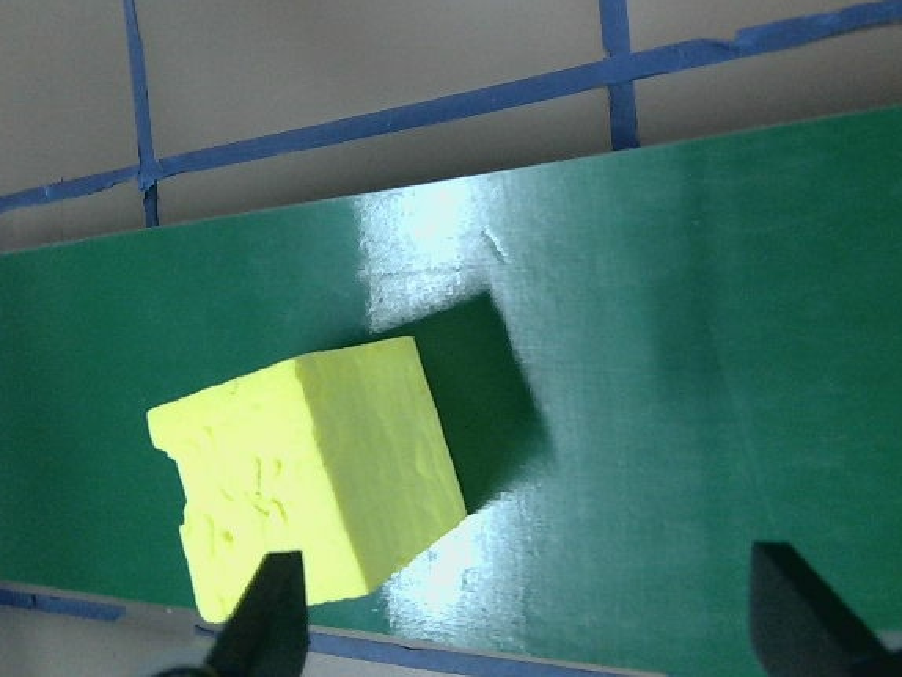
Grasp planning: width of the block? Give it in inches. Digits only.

3.1

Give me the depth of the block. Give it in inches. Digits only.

7.3

